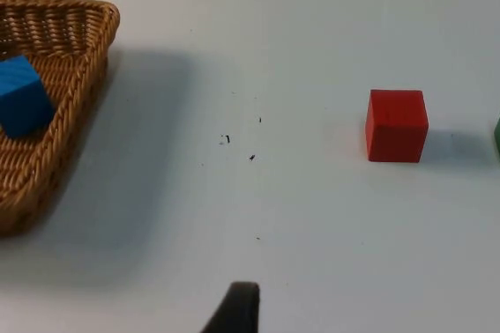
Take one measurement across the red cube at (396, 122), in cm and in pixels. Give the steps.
True size ≈ 6.7 cm
Edge pixels: (395, 161), (397, 90)
Size in the image = √((397 - 395)² + (161 - 90)²) = 71 px
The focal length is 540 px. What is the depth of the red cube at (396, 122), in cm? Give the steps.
Depth = focal length · true size / size in the image = 540 · 6.7 / 71 = 51.0 cm
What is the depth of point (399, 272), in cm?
44.0
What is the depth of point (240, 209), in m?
0.48
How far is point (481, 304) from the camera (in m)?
0.42
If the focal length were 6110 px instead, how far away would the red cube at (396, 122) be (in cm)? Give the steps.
Depth = focal length · true size / size in the image = 6110 · 6.7 / 71 = 576.6 cm
